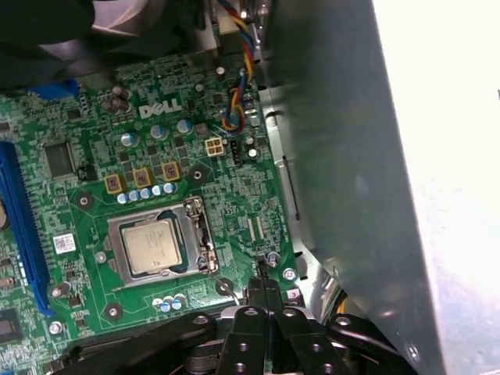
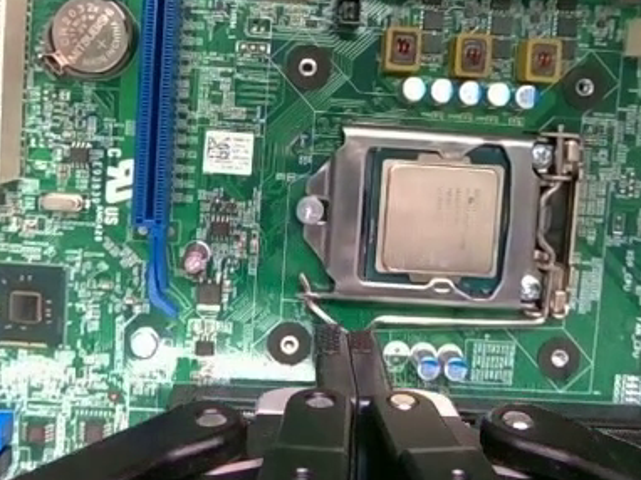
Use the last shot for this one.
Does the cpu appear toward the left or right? right
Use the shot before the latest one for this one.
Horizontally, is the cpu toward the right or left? left
